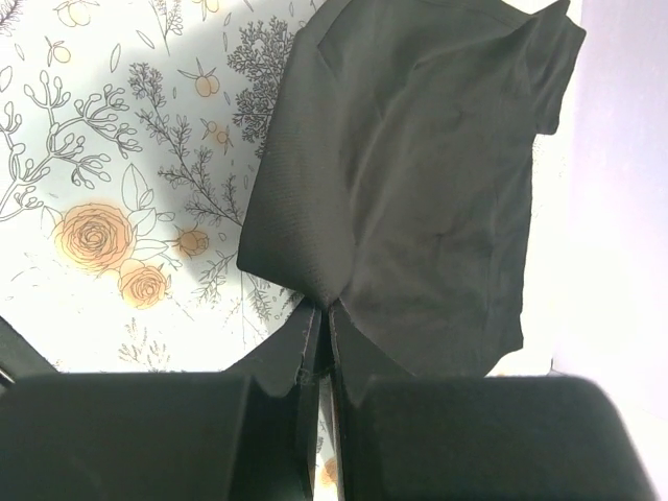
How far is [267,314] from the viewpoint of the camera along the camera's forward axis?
31.5 centimetres

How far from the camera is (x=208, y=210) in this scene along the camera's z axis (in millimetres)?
256

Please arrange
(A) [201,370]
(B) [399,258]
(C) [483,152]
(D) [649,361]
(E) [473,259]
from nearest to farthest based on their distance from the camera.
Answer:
(A) [201,370]
(B) [399,258]
(C) [483,152]
(E) [473,259]
(D) [649,361]

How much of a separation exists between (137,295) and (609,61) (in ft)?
2.23

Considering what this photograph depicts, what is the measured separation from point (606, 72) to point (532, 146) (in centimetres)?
17.7

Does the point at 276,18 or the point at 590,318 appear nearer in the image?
the point at 276,18

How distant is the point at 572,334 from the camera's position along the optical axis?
899 millimetres

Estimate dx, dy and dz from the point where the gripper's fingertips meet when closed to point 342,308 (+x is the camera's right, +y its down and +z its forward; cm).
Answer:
(0.7, -0.1, -2.3)

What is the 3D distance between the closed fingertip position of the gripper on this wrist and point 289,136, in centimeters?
8.1

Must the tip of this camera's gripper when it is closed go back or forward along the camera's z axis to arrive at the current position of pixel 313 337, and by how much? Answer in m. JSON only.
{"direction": "back", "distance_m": 0.047}

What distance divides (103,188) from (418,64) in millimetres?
252

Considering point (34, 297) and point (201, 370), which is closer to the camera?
point (34, 297)

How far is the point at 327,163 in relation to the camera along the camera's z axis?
0.672 ft

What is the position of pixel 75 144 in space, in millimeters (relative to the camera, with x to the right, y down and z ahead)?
(-122, -54, 198)

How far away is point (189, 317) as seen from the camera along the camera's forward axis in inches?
10.59

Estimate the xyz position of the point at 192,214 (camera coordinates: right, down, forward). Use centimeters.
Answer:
(-8.1, -2.4, 25.0)

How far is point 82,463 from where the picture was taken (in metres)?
0.03

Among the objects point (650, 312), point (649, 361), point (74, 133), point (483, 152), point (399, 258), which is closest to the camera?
point (74, 133)

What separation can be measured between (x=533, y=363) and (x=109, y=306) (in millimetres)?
868

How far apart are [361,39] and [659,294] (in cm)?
75.1

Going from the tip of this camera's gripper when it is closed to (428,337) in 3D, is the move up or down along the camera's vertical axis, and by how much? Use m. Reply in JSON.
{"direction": "down", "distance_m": 0.084}

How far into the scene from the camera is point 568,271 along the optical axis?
2.674ft

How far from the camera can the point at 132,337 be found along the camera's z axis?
24.6 centimetres

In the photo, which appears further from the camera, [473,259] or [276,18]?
[473,259]

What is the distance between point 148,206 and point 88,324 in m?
0.07

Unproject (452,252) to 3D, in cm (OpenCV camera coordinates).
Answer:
(14.9, -0.3, 48.1)

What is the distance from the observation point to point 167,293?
0.831ft
